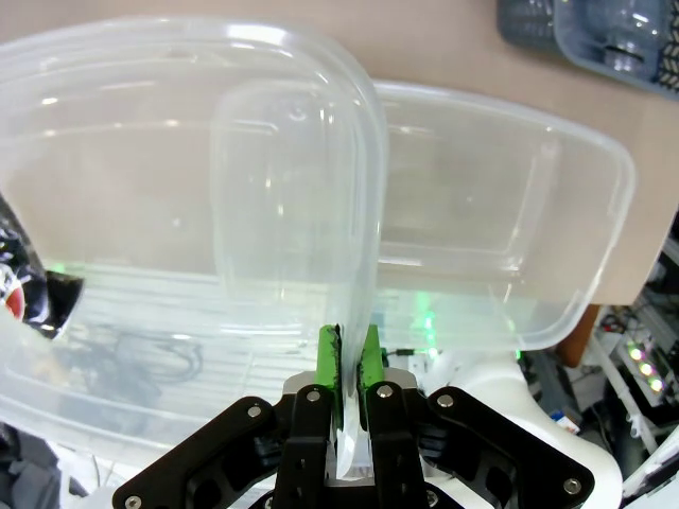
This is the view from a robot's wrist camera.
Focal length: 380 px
Give me the range from the camera to the spot at (x=140, y=176). Answer: Depth: 347 millimetres.
Give me the range from the camera to the spot at (x=649, y=353). Answer: Depth: 1520 millimetres.
Give me the range from the camera to the spot at (x=161, y=279). Answer: Depth: 402 millimetres.
